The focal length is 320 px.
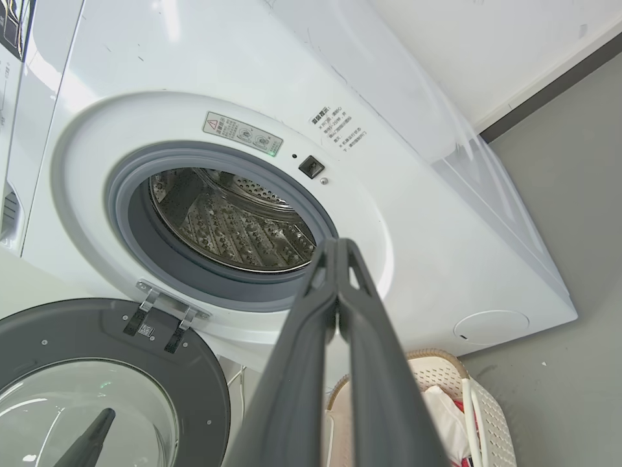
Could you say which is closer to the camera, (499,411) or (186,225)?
(499,411)

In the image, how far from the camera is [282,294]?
0.587 meters

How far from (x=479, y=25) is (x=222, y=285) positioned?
0.822m

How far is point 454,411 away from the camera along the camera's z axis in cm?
51.0

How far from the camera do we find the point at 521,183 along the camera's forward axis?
0.720 m

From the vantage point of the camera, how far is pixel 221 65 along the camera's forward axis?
280mm

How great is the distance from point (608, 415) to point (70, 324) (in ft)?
2.647

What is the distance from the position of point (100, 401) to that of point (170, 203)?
35.3 centimetres

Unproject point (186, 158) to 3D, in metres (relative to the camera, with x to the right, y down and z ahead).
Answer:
(-0.145, -0.088, 0.378)

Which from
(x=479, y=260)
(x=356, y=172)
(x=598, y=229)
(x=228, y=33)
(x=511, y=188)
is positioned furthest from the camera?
(x=511, y=188)

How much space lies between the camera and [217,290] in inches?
23.90

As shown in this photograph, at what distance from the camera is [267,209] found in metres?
0.929

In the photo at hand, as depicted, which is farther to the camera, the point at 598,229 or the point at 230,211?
the point at 230,211

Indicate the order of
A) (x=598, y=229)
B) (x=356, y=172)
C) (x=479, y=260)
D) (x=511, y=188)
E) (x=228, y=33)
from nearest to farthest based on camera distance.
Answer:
(x=228, y=33) < (x=356, y=172) < (x=479, y=260) < (x=598, y=229) < (x=511, y=188)

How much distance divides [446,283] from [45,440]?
60.5cm

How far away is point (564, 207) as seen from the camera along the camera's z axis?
1.968 ft

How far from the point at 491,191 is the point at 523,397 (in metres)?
0.337

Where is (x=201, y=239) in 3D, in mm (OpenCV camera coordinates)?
(-231, 12, 686)

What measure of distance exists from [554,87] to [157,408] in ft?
3.751

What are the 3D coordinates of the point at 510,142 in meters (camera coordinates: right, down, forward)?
(0.548, -0.252, 0.829)

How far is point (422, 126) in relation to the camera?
14.99 inches

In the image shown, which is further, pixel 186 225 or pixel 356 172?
pixel 186 225

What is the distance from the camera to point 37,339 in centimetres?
50.2
